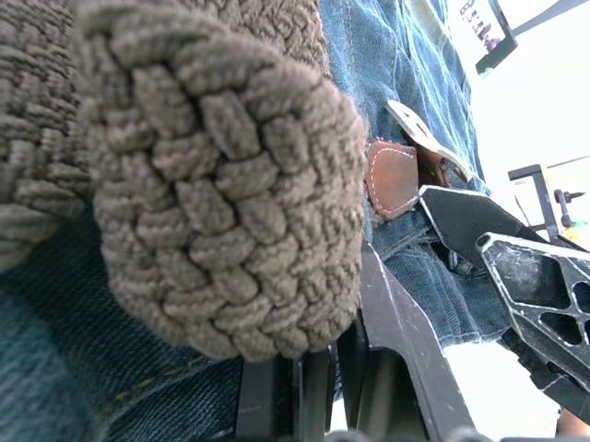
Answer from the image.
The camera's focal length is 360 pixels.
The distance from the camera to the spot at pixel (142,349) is 2.9 inches.
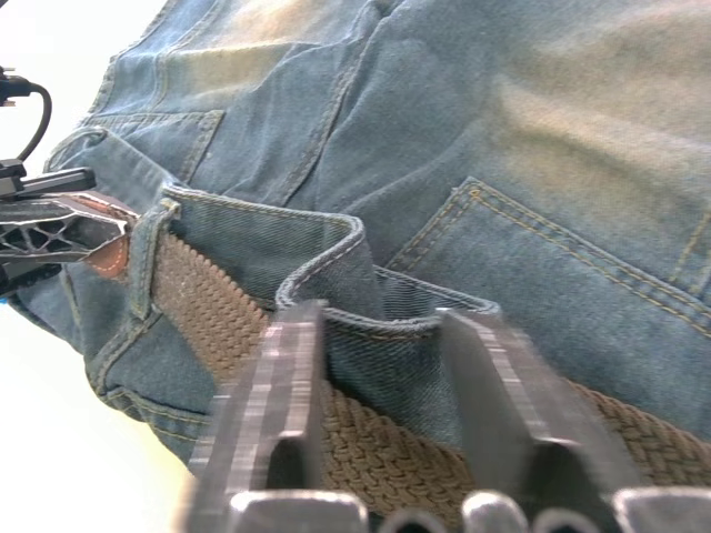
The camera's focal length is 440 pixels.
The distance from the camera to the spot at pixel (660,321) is 5.6 inches.
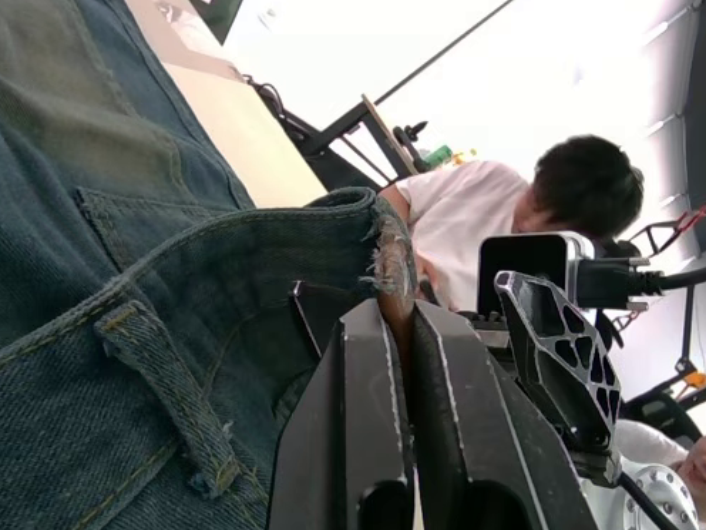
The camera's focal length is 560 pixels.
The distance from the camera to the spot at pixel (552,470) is 2.4 inches.
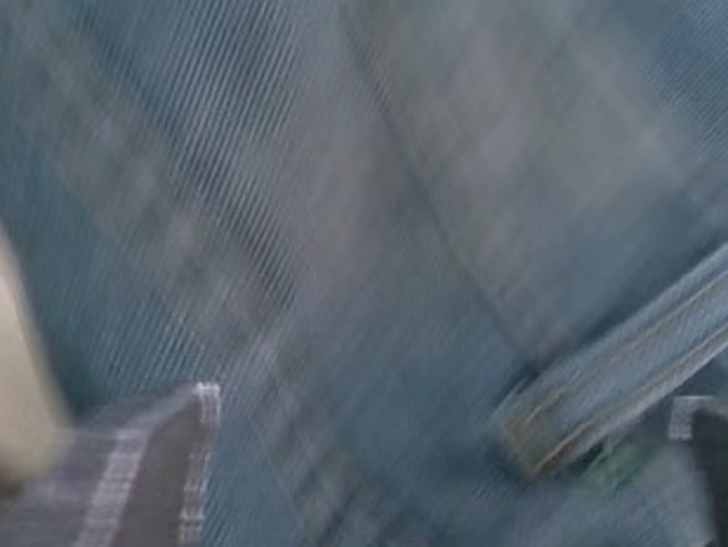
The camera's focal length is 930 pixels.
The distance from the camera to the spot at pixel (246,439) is 5.9 inches.
